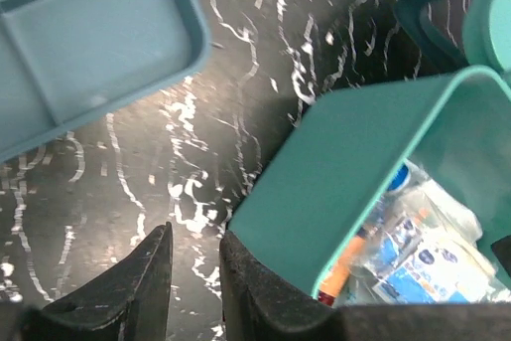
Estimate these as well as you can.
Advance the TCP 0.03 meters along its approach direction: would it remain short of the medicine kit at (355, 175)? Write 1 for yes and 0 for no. 1
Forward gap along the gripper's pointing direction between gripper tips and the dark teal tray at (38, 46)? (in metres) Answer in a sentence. The gripper's remaining advance to be level with the dark teal tray at (38, 46) is 0.14 meters.
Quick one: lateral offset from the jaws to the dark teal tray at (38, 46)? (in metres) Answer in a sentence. For the fingers to line up with the dark teal tray at (38, 46), the hand should shift 0.10 meters left.
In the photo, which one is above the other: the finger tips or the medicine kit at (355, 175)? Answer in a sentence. In the photo, the medicine kit at (355, 175) is above the finger tips.
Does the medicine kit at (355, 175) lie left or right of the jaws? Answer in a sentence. From the hand's current position, the medicine kit at (355, 175) is to the right.
